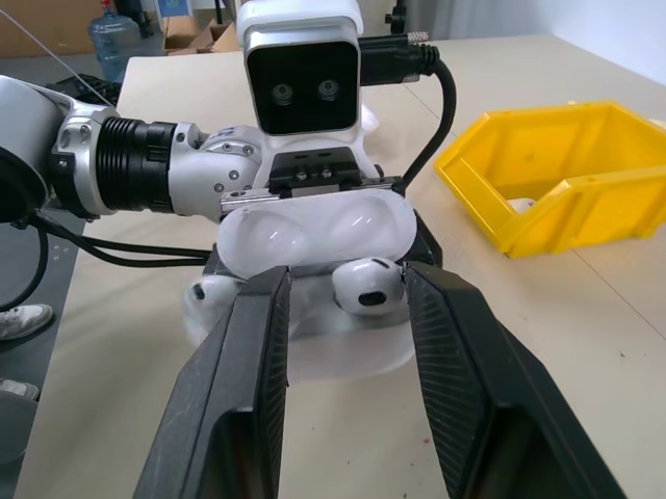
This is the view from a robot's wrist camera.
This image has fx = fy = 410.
[request] The spot at (29,171) and the earbud at (366,284): distance in meters?
[reply] 0.205
[request] Estimate the camera's range to the spot at (145,177). (Unit: meters)
[reply] 0.233
[request] Is it more than 0.2 m from the camera to the earbud at (366,284)?
[reply] no
[request] Can you tell how far the spot at (29,171) is from the camera in meters?
[reply] 0.215
